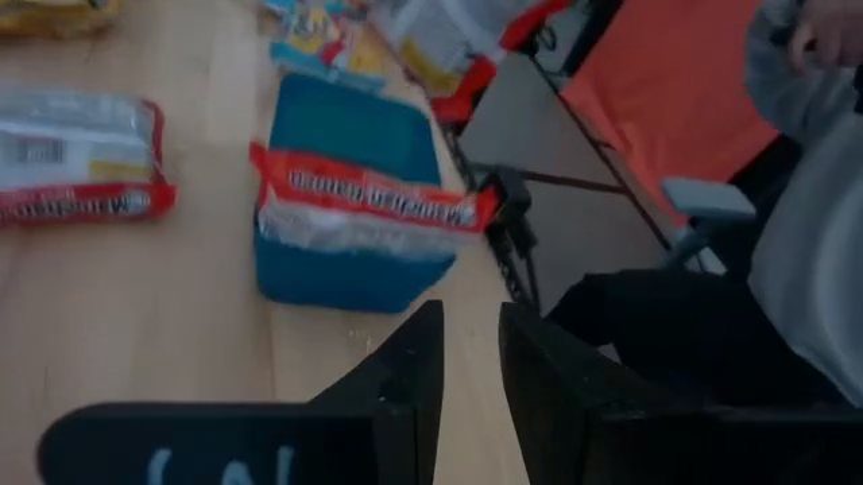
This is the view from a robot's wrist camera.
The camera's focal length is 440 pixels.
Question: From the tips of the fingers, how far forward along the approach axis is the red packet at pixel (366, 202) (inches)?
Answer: 5.4 inches

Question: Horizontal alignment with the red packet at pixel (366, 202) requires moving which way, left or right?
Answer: left

